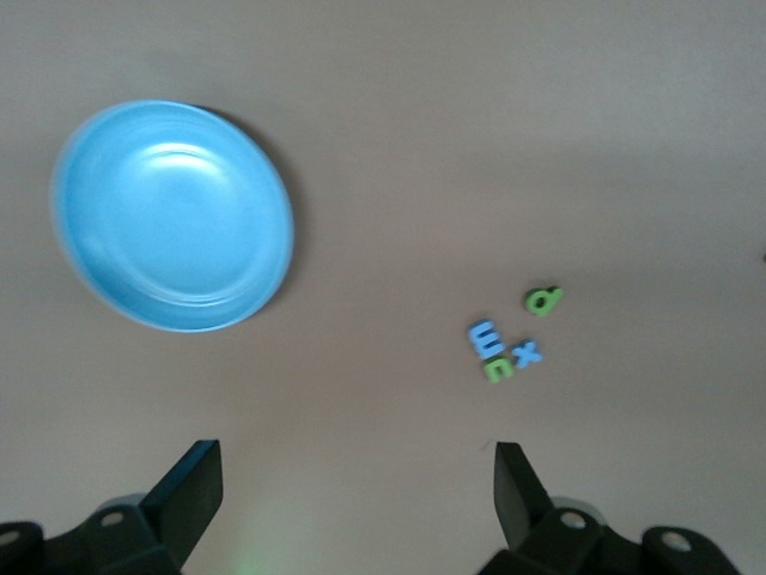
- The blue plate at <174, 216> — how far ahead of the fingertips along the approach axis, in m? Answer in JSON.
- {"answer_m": 0.259}
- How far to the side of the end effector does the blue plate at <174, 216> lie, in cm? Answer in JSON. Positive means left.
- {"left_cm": 18.0}
